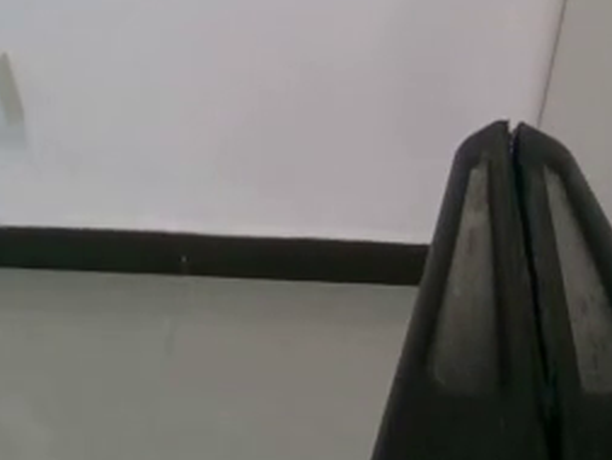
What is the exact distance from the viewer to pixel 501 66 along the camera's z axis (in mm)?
531

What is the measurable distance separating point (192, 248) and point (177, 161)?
85mm

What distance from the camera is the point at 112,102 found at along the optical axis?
579 mm

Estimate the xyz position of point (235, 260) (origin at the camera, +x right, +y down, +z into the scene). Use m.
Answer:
(-0.056, 0.024, 0.668)

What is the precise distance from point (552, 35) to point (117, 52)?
0.973 ft

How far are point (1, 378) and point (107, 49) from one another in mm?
265

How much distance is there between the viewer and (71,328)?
26.04 inches

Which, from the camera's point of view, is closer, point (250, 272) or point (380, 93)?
point (380, 93)

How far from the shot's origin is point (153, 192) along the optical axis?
63.3 cm

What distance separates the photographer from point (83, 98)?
0.578m

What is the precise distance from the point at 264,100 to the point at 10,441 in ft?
0.997

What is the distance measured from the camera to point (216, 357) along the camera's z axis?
643 mm

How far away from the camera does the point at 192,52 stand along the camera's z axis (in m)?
0.547

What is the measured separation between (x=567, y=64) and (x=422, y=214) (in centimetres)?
19.2

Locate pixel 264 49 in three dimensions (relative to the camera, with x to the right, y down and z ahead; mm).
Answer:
(-27, -124, 540)

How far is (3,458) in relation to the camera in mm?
600

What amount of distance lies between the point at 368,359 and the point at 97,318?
21.9 centimetres

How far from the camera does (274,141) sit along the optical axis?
1.941ft

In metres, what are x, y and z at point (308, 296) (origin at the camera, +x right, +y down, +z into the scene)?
(0.004, 0.056, 0.675)
